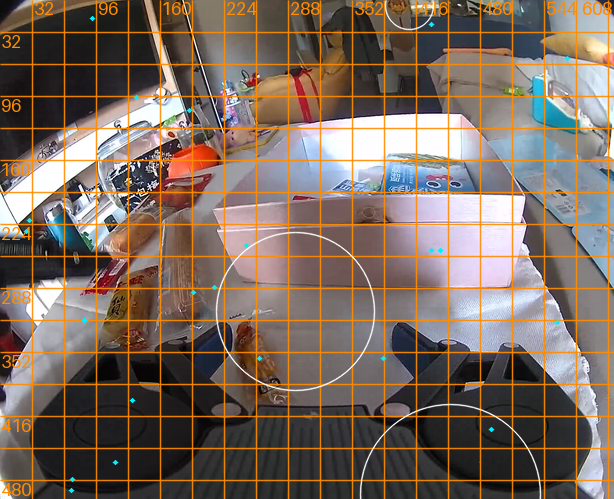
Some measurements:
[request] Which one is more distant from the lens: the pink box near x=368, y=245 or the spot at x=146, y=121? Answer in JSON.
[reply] {"answer": "spot at x=146, y=121"}
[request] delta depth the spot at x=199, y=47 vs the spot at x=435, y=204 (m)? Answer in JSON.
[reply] {"answer_m": 2.119}
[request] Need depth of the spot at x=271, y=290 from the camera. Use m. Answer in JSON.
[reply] {"answer_m": 0.206}
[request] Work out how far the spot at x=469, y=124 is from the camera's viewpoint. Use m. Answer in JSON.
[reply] {"answer_m": 0.229}
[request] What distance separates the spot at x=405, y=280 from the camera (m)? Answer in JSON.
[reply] {"answer_m": 0.174}
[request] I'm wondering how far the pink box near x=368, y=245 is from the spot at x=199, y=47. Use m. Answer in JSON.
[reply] {"answer_m": 3.303}
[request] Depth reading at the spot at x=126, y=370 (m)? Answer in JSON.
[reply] {"answer_m": 0.061}
